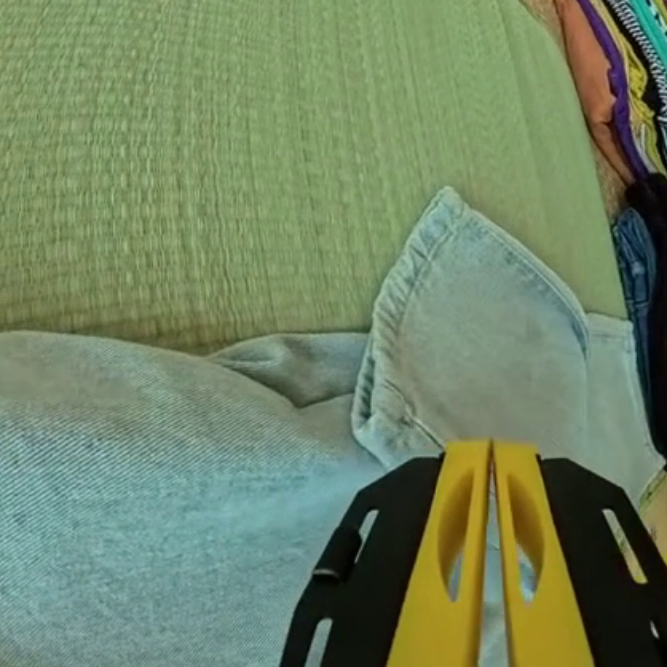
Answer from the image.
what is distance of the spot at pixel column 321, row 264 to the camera roughly 0.257 meters
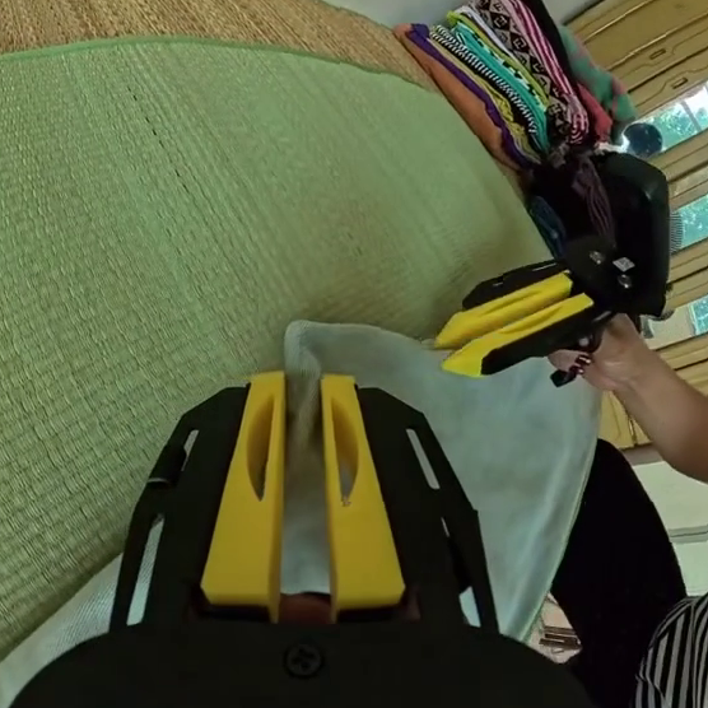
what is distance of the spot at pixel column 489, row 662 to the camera roughly 0.043 meters
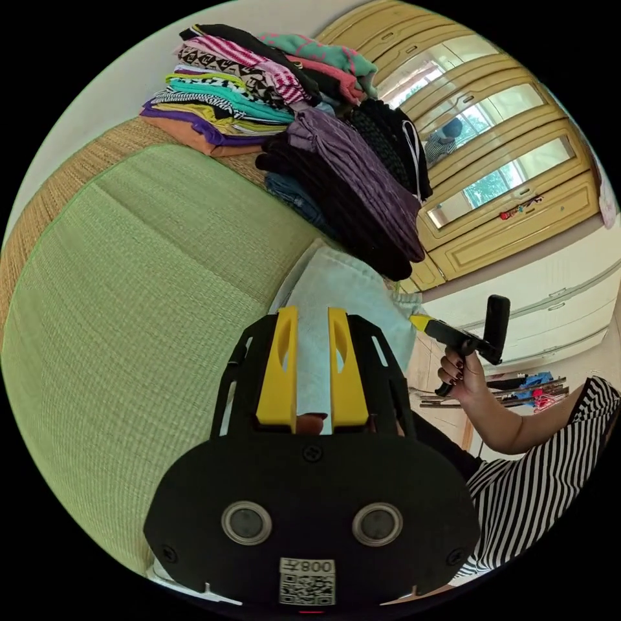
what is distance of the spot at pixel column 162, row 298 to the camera roughly 0.238 meters
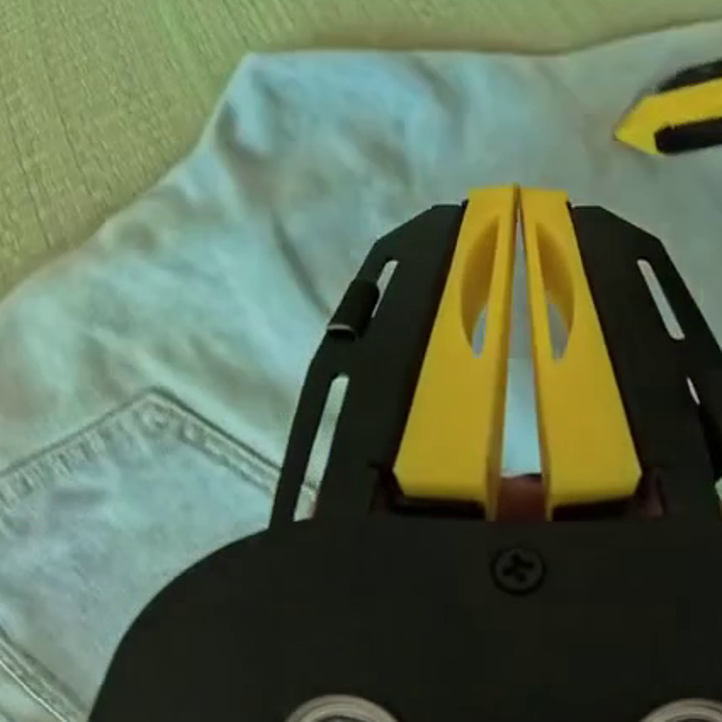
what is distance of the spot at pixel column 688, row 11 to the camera roughly 0.325 meters
